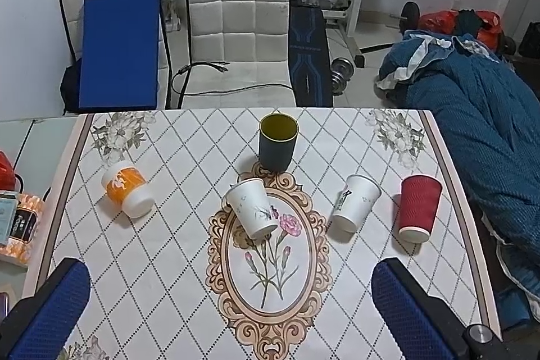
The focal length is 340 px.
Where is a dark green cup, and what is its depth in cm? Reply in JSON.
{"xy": [277, 141], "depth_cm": 62.0}
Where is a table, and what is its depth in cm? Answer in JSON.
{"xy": [169, 340], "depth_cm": 49.3}
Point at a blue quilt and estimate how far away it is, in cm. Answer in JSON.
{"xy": [496, 142], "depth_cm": 119.4}
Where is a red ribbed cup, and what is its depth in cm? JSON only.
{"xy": [419, 209], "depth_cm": 57.2}
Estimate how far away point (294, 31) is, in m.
2.091
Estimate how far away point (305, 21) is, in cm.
216.6
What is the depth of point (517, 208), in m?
0.968
